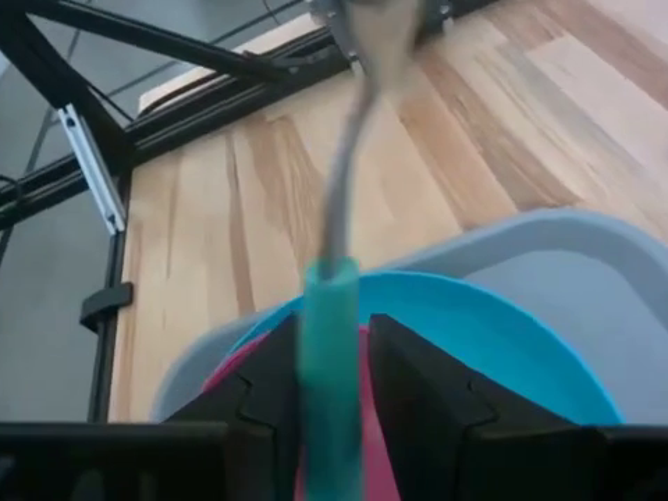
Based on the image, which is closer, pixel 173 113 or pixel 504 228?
pixel 504 228

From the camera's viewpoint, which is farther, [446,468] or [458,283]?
[458,283]

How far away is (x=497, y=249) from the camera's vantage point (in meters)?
0.332

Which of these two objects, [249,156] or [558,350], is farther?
[249,156]

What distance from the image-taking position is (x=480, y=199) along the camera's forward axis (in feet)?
1.215

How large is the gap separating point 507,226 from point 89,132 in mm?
453

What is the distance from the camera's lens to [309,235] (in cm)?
40.4

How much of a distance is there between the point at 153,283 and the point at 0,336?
6.102 ft

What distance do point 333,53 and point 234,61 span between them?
11.8cm

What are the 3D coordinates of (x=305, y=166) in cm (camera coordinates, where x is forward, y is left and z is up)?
(46.5, 3.1, 8.7)

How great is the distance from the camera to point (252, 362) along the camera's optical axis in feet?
0.248

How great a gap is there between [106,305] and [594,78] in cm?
49.4

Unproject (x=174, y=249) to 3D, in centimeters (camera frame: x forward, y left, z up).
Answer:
(45.4, 16.6, 0.1)

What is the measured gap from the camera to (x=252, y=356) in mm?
79

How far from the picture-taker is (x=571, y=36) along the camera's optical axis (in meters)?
0.449

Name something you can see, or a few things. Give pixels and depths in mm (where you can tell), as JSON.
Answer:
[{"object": "metal shaft", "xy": [347, 167]}, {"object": "teal-handled metal utensil", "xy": [327, 334], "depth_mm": 80}]

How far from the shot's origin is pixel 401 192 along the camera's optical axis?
15.78 inches

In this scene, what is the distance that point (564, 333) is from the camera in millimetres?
290
